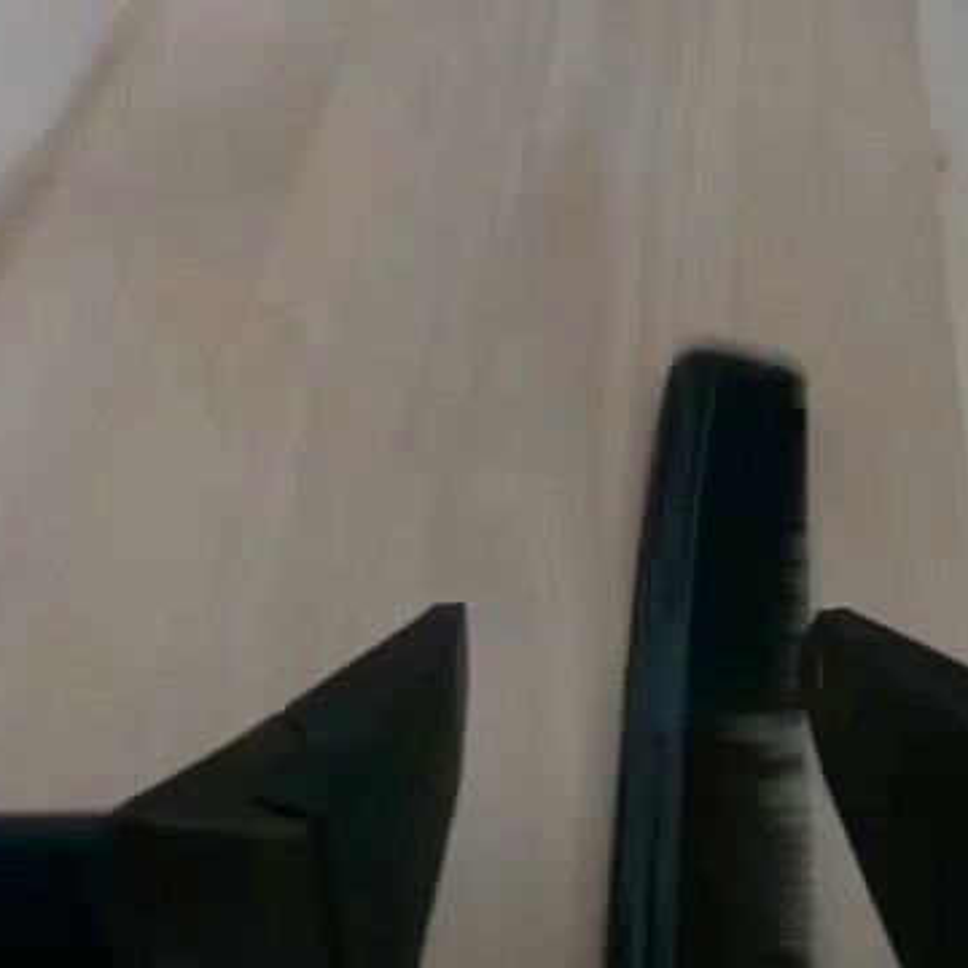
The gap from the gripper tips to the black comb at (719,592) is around 4.0 cm.
